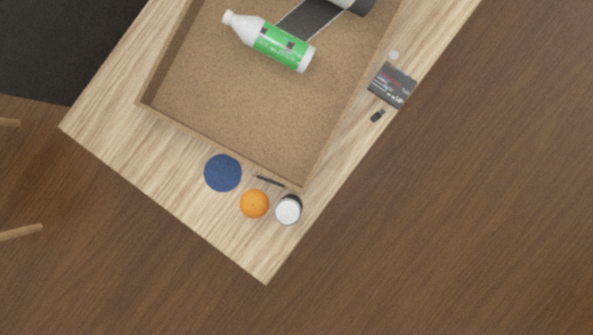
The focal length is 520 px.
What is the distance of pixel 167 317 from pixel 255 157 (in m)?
0.964

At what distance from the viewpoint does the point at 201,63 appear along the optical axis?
1132 millimetres

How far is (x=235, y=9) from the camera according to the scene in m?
1.127

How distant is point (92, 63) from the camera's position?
1.394 meters

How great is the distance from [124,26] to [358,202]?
3.081 ft

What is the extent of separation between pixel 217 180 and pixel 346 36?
16.48 inches

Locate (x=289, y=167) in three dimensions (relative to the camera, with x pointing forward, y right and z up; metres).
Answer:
(1.131, -0.016, 0.000)

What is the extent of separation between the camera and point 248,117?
3.712ft

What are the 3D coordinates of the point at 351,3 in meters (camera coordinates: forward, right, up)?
(1.048, 0.112, 0.331)

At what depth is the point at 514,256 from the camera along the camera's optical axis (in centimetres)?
178.9

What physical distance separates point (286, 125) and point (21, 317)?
1.361m

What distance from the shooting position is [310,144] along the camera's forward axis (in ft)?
3.700

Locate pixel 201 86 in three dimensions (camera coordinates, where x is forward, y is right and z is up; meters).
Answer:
(1.134, -0.209, 0.178)

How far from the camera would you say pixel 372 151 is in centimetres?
179.8

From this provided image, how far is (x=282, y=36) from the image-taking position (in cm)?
105.6

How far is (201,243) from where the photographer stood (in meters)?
1.826

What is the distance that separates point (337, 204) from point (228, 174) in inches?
29.16
